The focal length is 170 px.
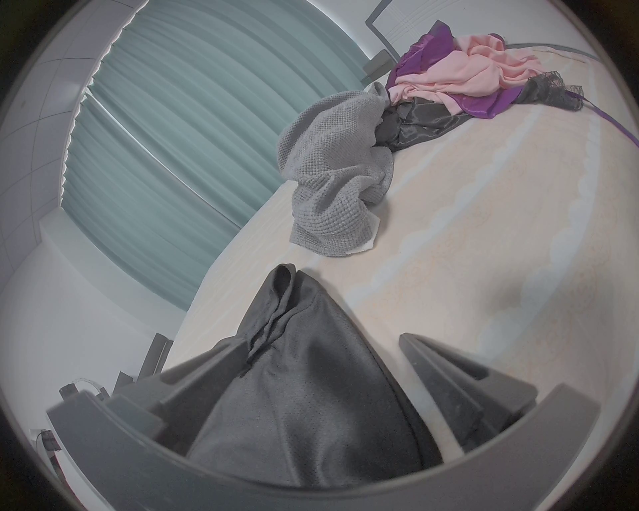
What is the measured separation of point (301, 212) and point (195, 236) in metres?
1.75

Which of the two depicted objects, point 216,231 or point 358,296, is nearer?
point 358,296

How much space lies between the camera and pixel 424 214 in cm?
12.1

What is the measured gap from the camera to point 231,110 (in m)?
0.92

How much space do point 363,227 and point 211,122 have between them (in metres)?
1.50

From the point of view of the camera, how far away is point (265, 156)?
1167mm

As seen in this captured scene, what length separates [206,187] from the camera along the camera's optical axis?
3.975 ft

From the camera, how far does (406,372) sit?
0.07m

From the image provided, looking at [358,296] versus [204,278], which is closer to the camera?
[358,296]

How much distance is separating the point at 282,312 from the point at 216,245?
1702 millimetres

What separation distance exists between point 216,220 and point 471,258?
168.4cm

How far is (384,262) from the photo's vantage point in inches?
4.78

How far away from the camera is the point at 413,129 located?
18.5 cm

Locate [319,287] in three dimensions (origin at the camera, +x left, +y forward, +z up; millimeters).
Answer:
(0, 135, -25)

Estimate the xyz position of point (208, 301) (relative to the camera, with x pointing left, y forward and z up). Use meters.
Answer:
(0.355, 0.488, -0.147)

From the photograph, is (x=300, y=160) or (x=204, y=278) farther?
(x=204, y=278)

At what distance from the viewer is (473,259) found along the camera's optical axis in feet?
0.25

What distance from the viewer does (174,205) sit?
1.23m

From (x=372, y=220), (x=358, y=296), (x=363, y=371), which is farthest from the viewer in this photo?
(x=372, y=220)

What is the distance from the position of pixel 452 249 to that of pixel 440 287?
0.03 metres

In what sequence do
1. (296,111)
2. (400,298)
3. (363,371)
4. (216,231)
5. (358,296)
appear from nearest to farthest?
(363,371)
(400,298)
(358,296)
(296,111)
(216,231)

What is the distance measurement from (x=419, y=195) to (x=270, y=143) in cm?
133.2

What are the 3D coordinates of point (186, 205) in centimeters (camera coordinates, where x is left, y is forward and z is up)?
(116.3, 125.5, 44.5)
